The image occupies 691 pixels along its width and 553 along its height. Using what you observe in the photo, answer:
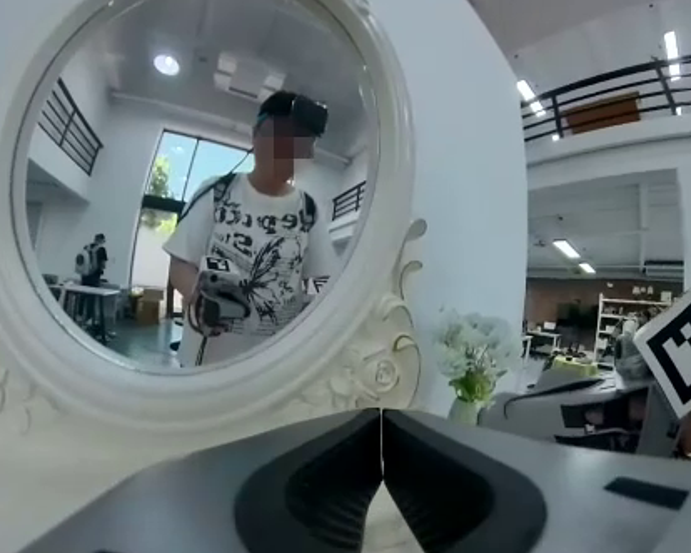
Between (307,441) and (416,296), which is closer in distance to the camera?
(307,441)

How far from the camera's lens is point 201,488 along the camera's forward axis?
0.047 meters

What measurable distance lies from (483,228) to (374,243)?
1.212ft

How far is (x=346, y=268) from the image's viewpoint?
1.036 feet

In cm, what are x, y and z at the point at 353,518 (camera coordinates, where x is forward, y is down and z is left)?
(7.6, 9.5, 0.0)

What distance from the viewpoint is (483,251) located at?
54.2 centimetres

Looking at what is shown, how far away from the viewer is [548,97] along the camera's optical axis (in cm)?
216.9

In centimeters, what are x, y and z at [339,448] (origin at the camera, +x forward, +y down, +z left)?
(7.5, 5.8, 0.3)

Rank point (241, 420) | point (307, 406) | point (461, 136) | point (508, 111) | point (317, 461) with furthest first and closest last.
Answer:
point (508, 111), point (461, 136), point (307, 406), point (241, 420), point (317, 461)

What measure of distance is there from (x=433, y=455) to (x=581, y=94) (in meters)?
3.917

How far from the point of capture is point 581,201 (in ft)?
6.865

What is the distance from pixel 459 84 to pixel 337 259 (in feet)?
1.917

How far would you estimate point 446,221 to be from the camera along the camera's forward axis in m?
0.456

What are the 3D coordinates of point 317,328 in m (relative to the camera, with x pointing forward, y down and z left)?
(0.282, 0.058, 0.032)

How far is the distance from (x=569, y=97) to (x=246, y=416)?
3.979 meters

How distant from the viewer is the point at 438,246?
438 mm

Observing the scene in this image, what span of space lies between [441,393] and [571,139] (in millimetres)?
2935

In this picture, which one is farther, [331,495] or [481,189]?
[481,189]

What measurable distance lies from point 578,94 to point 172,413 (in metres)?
4.044

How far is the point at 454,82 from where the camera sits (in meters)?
0.499

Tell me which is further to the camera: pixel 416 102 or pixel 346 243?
pixel 416 102

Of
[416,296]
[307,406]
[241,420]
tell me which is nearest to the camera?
[241,420]

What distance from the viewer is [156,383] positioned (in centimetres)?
20.9
